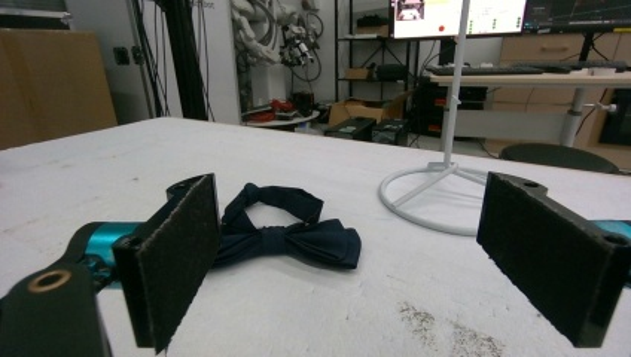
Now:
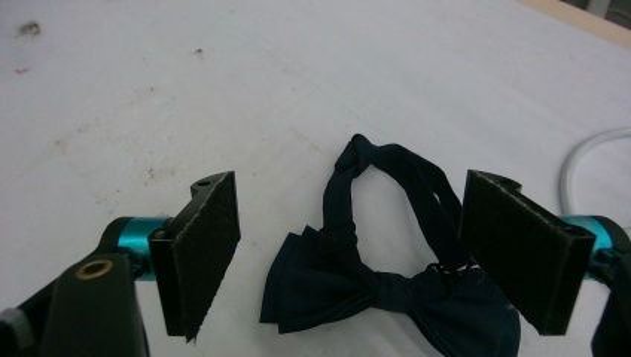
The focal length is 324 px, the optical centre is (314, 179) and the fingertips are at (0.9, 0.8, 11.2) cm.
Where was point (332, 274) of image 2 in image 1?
[232, 235]
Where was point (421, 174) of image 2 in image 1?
[290, 194]
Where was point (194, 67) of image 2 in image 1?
[131, 185]
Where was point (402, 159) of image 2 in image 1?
[278, 191]
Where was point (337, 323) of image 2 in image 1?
[239, 269]
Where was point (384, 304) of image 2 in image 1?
[268, 239]
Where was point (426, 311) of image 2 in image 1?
[297, 239]
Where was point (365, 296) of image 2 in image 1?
[253, 237]
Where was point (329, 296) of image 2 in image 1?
[230, 244]
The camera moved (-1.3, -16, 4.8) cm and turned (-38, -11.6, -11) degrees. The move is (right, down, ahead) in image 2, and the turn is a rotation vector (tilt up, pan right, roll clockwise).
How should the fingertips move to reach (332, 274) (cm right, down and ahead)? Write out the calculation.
Same point in image 1: (232, 235)
Lens distortion: small
With the camera's turn undone = (232, 235) rotated by (38, 11.6, 11) degrees = (308, -5)
Disparity in y = -5 - 274 = -279 px
Pixels from centre = -5 - 179 = -184 px
Depth = (focal length * move down - pixels from centre * move ahead) / disparity = (324 * (-16) - (-184) * 4.8) / (-279) = (-5184 - (-883.2)) / (-279) = -4300.8 / (-279) = 15.4 cm
Right of the camera = (x - centre x) * depth / focal length = (332 - 314) * 15.4 / 324 = 0.9 cm
Down from the camera = (y - centre y) * depth / focal length = (274 - 179) * 15.4 / 324 = 4.5 cm
Offset = (right, down, depth) - fingertips = (0.9, 4.5, 15.4) - (0.9, 0.8, 11.2) = (0.0, 3.7, 4.2) cm
Between the fingers? no
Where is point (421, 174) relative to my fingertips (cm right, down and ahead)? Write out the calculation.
Same point in image 1: (290, 194)
Lens distortion: small
With the camera's turn undone = (290, 194) rotated by (38, 11.6, 11) degrees = (382, -50)
Disparity in y = -50 - 174 = -224 px
Pixels from centre = -50 - 179 = -229 px
Depth = (focal length * move down - pixels from centre * move ahead) / disparity = (324 * (-16) - (-229) * 4.8) / (-224) = (-5184 - (-1099.2)) / (-224) = -4084.8 / (-224) = 18.2 cm
Right of the camera = (x - centre x) * depth / focal length = (421 - 314) * 18.2 / 324 = 6.0 cm
Down from the camera = (y - centre y) * depth / focal length = (174 - 179) * 18.2 / 324 = -0.3 cm
Offset = (right, down, depth) - fingertips = (6.0, -0.3, 18.2) - (0.9, 0.8, 11.2) = (5.1, -1.1, 7.0) cm
Between the fingers? no
